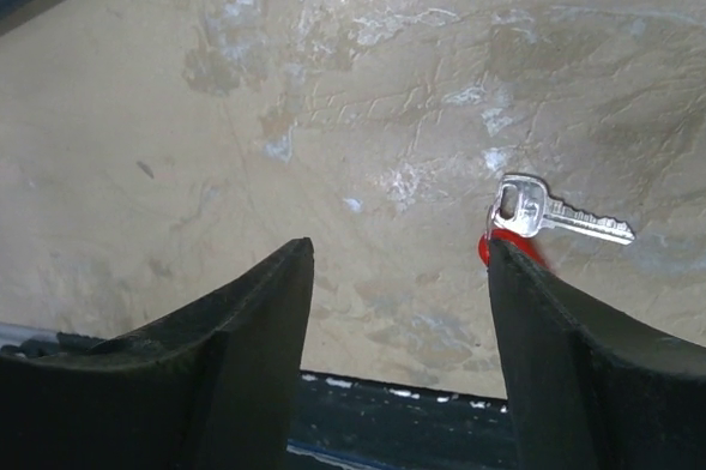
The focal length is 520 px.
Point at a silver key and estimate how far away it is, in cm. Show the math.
Location: (543, 211)
Endpoints: (497, 194), (628, 244)
Size in the image = √((628 − 497)² + (244 − 194)²) = 140 px
Real size ≈ 5.2 cm
Depth = focal length × real size ÷ size in the image = 520 × 5.2 ÷ 140 = 19.3 cm
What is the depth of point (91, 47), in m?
0.29
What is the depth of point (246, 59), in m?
0.24
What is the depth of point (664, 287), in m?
0.19
